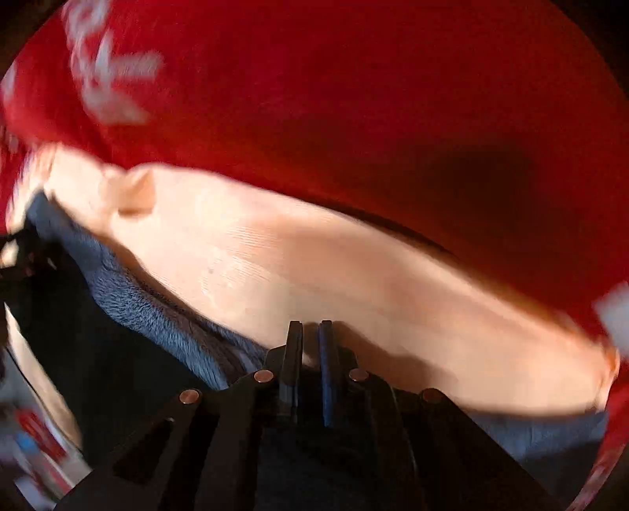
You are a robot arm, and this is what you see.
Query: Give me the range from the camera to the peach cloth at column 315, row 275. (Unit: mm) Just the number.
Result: 134
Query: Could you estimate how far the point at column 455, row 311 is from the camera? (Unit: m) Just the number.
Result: 0.124
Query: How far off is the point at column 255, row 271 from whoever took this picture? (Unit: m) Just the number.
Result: 0.145
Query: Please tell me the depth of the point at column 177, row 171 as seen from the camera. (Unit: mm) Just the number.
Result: 161
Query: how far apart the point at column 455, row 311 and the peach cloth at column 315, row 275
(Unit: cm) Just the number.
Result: 8.8
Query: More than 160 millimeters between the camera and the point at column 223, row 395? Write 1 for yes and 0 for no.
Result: 0
